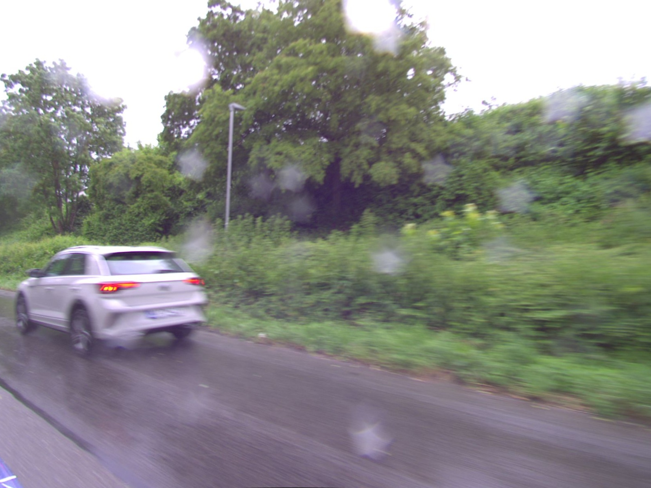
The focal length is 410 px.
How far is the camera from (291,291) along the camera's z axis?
7639mm

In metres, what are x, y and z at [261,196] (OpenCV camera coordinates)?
(-3.44, -2.49, 21.64)

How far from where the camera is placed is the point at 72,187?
33.4m

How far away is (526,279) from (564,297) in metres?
0.52

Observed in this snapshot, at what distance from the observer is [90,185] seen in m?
32.2

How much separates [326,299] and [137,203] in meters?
20.7

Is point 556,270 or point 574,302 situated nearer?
point 574,302

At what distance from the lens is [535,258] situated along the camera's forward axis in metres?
6.43

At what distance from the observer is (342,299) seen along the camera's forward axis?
267 inches

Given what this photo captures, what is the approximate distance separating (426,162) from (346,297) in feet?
29.9

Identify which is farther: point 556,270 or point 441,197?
point 441,197

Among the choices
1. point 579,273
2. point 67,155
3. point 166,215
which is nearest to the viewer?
point 579,273

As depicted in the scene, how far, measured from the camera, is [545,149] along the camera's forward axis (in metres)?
13.7

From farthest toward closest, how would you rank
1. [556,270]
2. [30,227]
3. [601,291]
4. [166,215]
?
1. [30,227]
2. [166,215]
3. [556,270]
4. [601,291]

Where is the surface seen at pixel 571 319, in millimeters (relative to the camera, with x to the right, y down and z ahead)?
(2846, 849, 4952)

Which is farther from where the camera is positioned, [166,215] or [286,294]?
[166,215]

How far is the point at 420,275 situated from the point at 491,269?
3.34 ft

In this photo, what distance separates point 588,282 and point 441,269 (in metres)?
1.87

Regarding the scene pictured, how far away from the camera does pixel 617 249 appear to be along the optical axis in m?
5.99

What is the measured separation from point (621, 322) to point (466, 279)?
5.80 ft

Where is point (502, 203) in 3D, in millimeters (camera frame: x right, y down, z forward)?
(5439, -1216, 12968)

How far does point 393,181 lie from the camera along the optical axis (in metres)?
13.2

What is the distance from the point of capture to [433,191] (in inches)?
576
